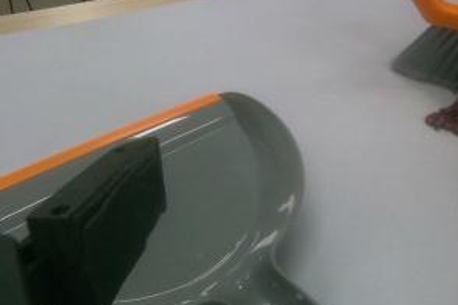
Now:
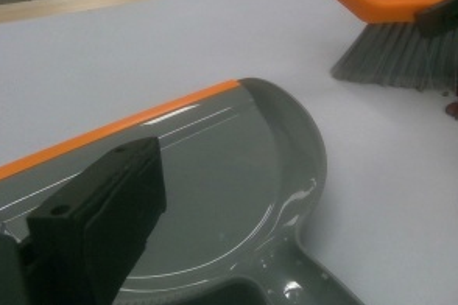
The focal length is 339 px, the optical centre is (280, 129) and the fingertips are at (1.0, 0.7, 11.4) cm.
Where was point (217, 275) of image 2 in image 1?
[192, 298]
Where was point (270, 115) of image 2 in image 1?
[250, 129]
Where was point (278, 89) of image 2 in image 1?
[258, 104]
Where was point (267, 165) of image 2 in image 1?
[246, 181]
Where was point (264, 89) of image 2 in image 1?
[244, 103]
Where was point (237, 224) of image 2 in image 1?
[215, 244]
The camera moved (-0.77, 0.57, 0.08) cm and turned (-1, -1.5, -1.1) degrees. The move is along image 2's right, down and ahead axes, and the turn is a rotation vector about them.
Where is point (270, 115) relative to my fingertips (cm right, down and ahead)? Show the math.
Match in image 1: (250, 129)
Lens distortion: small
Without the rotation = (250, 129) rotated by (1, 1.5, 1.1) degrees = (259, 123)
Disparity in x = 259 - 270 = -11 px
Pixels from centre = 259 - 280 = -21 px
Depth = (focal length * move right - pixels from centre * move ahead) / disparity = (339 * (-0.77) - (-21) * 0.08) / (-11) = (-261.03 - (-1.68)) / (-11) = -259.35 / (-11) = 23.6 cm
Right of the camera = (x - centre x) * depth / focal length = (270 - 280) * 23.6 / 339 = -0.7 cm
Down from the camera = (y - centre y) * depth / focal length = (115 - 129) * 23.6 / 339 = -1.0 cm
From the fingertips = (right, down, depth) - fingertips = (-0.7, -1.0, 23.6) - (1.0, 0.7, 11.4) = (-1.7, -1.7, 12.2) cm
Is that point where the fingertips would close? no
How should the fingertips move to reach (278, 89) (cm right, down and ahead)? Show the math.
Match in image 1: (258, 104)
Lens distortion: small, but there's too little parallax to triangulate reliably
Estimated depth ≈ 24.4 cm
Right of the camera = (x - centre x) * depth / focal length = (278 - 280) * 24.4 / 339 = -0.1 cm
Down from the camera = (y - centre y) * depth / focal length = (89 - 129) * 24.4 / 339 = -2.9 cm
From the fingertips = (right, down, depth) - fingertips = (-0.1, -2.9, 24.4) - (1.0, 0.7, 11.4) = (-1.1, -3.6, 13.0) cm
Is that point where the fingertips would close? no
